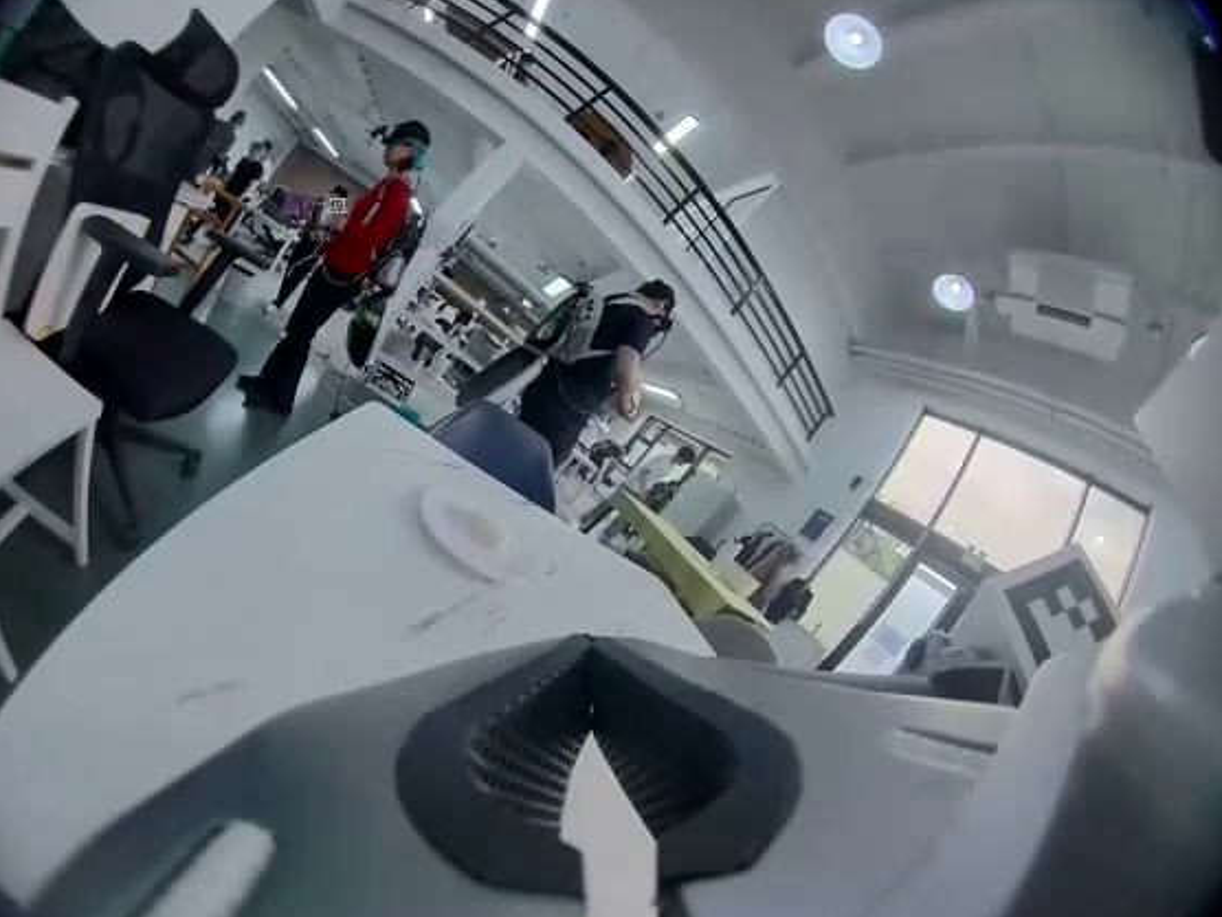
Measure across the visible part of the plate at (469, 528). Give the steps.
Real size ≈ 13.6 cm
Edge pixels: (420, 498), (526, 564)
Apparent size = √((526 - 420)² + (564 - 498)²) = 125 px
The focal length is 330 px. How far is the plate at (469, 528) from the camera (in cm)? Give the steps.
Depth = focal length × real size / apparent size = 330 × 13.6 / 125 = 35.9 cm
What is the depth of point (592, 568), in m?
0.51
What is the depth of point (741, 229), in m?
3.04
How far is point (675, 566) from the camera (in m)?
1.53
